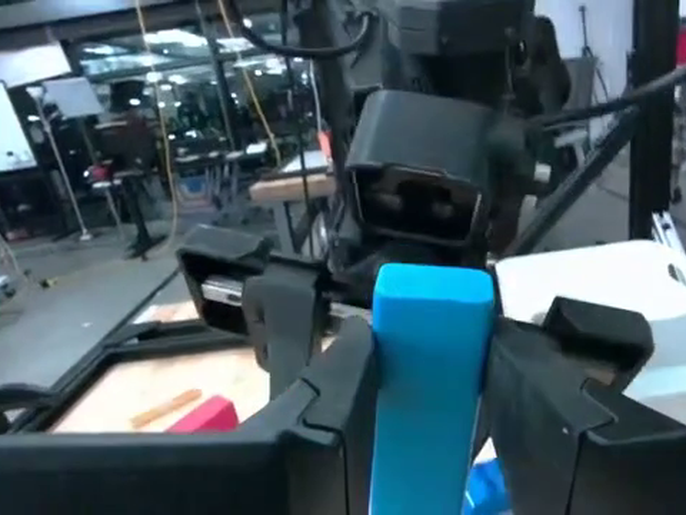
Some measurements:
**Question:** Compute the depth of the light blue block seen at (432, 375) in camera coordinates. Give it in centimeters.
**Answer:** Roughly 9.7 centimeters

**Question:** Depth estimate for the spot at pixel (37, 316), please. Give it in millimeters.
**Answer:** Roughly 3565 millimeters

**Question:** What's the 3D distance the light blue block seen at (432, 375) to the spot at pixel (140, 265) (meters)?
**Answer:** Roughly 4.609 meters

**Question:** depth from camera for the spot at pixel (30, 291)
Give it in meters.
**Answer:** Roughly 4.224 meters

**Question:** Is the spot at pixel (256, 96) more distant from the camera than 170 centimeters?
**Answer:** Yes

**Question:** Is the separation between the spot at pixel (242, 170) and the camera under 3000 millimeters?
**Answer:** No

